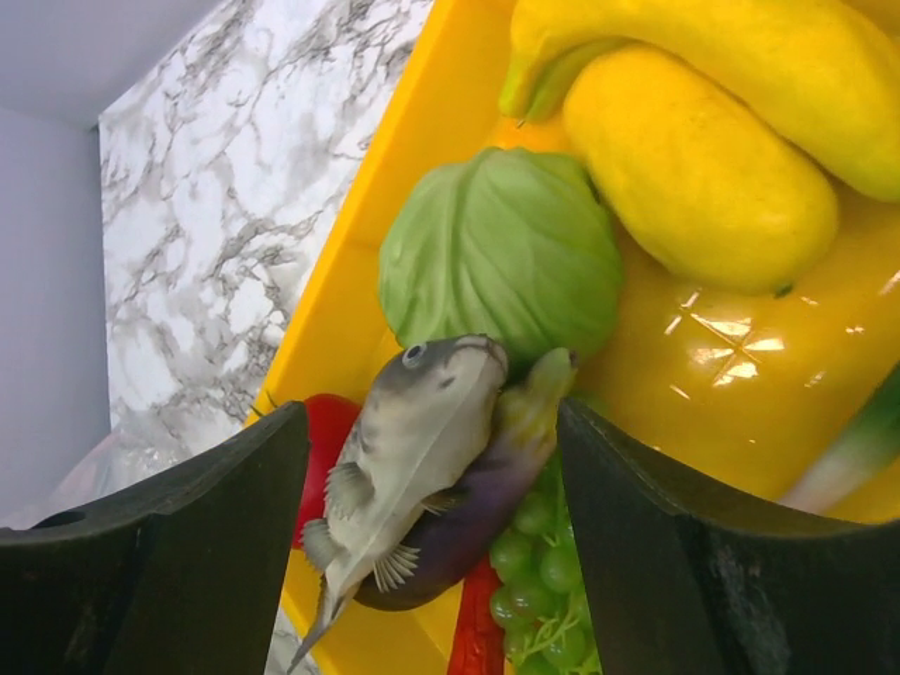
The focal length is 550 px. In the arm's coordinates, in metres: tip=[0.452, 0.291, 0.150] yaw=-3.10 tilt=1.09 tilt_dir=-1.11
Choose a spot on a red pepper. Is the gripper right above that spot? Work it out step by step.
Red pepper: pixel (480, 639)
Spot straight below the gripper: (475, 410)
Offset right in the picture: about -0.054 m
Offset up in the picture: about -0.108 m
Picture right, in the arm's axes = (cos(yaw), sin(yaw)) = (cos(-3.10), sin(-3.10)) = (-0.999, -0.042)
Picture up, in the arm's axes = (-sin(yaw), cos(yaw)) = (0.042, -0.999)
Move = offset right * picture right + offset up * picture up = -0.054 * (-0.999, -0.042) + (-0.108) * (0.042, -0.999) = (0.049, 0.110) m
Goal = tip + move = (0.452, 0.291) + (0.049, 0.110) = (0.501, 0.401) m
Distance to move = sqrt(0.049^2 + 0.110^2) = 0.120 m
Lined up (within 0.02 m)? 0.120 >= 0.02, so no
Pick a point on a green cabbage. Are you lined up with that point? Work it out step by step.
Green cabbage: pixel (498, 246)
Spot straight below the gripper: (475, 410)
Offset right in the picture: about -0.011 m, after correcting for the viewing angle (in raw pixels, the point is right of the landing spot)
Offset up in the picture: about 0.057 m
Picture right, in the arm's axes = (cos(yaw), sin(yaw)) = (cos(-3.10), sin(-3.10)) = (-0.999, -0.042)
Picture up, in the arm's axes = (-sin(yaw), cos(yaw)) = (0.042, -0.999)
Move = offset right * picture right + offset up * picture up = -0.011 * (-0.999, -0.042) + 0.057 * (0.042, -0.999) = (0.013, -0.056) m
Goal = tip + move = (0.452, 0.291) + (0.013, -0.056) = (0.465, 0.235) m
Distance to move = sqrt(0.013^2 + (-0.056)^2) = 0.057 m
Lined up (within 0.02 m)? 0.057 >= 0.02, so no
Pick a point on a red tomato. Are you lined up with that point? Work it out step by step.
Red tomato: pixel (332, 414)
Spot straight below the gripper: (475, 410)
Offset right in the picture: about -0.133 m
Offset up in the picture: about -0.006 m
Picture right, in the arm's axes = (cos(yaw), sin(yaw)) = (cos(-3.10), sin(-3.10)) = (-0.999, -0.042)
Picture up, in the arm's axes = (-sin(yaw), cos(yaw)) = (0.042, -0.999)
Move = offset right * picture right + offset up * picture up = -0.133 * (-0.999, -0.042) + (-0.006) * (0.042, -0.999) = (0.133, 0.012) m
Goal = tip + move = (0.452, 0.291) + (0.133, 0.012) = (0.585, 0.303) m
Distance to move = sqrt(0.133^2 + 0.012^2) = 0.134 m
Lined up (within 0.02 m)? 0.134 >= 0.02, so no
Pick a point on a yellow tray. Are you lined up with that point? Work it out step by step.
Yellow tray: pixel (442, 118)
Spot straight below the gripper: (475, 410)
Offset right in the picture: about -0.057 m
Offset up in the picture: about 0.129 m
Picture right, in the arm's axes = (cos(yaw), sin(yaw)) = (cos(-3.10), sin(-3.10)) = (-0.999, -0.042)
Picture up, in the arm's axes = (-sin(yaw), cos(yaw)) = (0.042, -0.999)
Move = offset right * picture right + offset up * picture up = -0.057 * (-0.999, -0.042) + 0.129 * (0.042, -0.999) = (0.062, -0.126) m
Goal = tip + move = (0.452, 0.291) + (0.062, -0.126) = (0.514, 0.165) m
Distance to move = sqrt(0.062^2 + (-0.126)^2) = 0.140 m
Lined up (within 0.02 m)? 0.140 >= 0.02, so no
